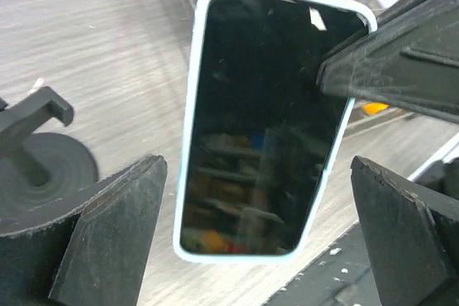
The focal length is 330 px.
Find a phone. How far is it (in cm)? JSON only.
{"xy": [263, 132], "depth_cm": 15.1}
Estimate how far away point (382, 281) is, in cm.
11.4
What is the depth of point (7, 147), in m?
0.193
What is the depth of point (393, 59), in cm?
13.3
